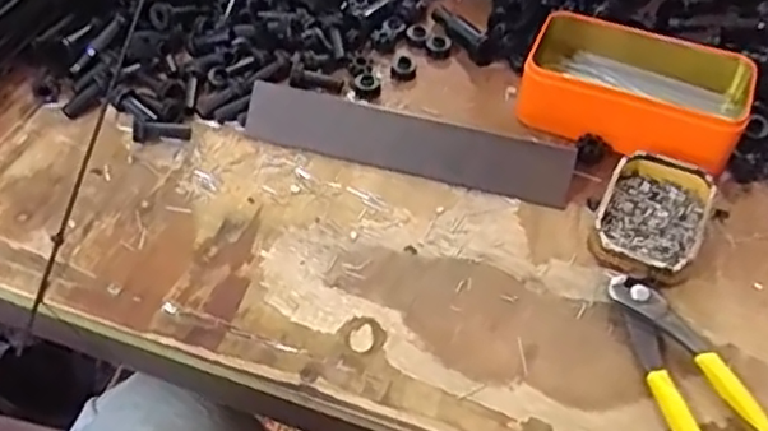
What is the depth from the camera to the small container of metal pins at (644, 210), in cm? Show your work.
Edges: (670, 157), (632, 277)
True size across the view ≈ 7.6 cm
Size in pixels = √((670 − 632)² + (277 − 157)²) = 126 px
Focal length ≈ 780 px
Depth = focal length × true size ÷ size in pixels = 780 × 7.6 ÷ 126 = 47.0 cm
